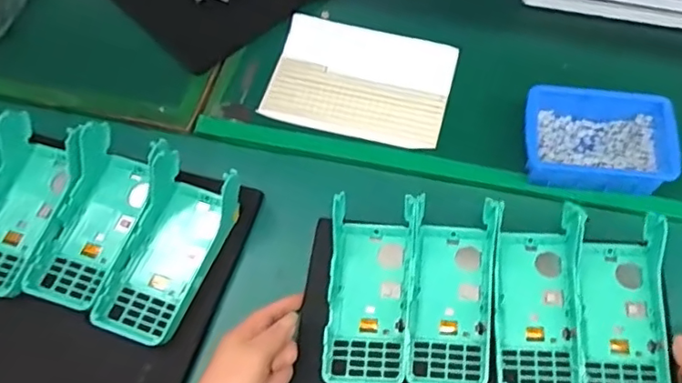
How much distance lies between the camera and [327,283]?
0.522m

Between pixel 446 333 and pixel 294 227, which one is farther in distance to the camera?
pixel 294 227

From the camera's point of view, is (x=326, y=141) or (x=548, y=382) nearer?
(x=548, y=382)

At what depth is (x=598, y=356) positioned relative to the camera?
0.465 meters

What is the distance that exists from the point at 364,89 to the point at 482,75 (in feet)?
0.446

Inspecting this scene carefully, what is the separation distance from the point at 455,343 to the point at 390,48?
382mm

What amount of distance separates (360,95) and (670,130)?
333mm

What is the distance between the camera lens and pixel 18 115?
24.23 inches

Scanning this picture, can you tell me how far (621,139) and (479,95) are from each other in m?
0.161

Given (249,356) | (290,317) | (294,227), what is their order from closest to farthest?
(249,356)
(290,317)
(294,227)

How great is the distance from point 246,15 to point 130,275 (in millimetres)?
323

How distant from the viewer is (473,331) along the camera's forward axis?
0.500 metres

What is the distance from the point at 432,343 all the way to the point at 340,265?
11.5cm

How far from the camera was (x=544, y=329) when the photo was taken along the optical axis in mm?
488

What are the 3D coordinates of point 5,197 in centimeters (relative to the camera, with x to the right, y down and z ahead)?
(-33.4, 0.7, 62.2)

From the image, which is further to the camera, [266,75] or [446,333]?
[266,75]

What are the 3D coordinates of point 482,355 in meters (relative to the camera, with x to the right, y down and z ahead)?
(0.129, 0.149, 0.484)

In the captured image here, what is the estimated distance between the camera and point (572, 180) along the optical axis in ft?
1.754

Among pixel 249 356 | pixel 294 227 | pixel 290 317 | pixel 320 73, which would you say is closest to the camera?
pixel 249 356

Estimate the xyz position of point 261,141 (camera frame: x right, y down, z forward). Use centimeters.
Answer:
(-8.1, -5.4, 61.4)

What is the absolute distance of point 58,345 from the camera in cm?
64.0

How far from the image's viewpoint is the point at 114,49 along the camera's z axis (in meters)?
0.935

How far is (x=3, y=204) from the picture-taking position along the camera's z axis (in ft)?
2.033
